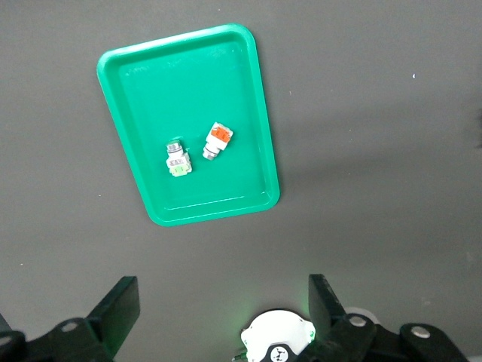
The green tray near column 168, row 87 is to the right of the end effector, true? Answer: No.
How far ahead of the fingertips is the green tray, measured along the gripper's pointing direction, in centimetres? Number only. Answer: 36.4
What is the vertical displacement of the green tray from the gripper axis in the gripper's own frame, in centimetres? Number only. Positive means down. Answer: -20.1
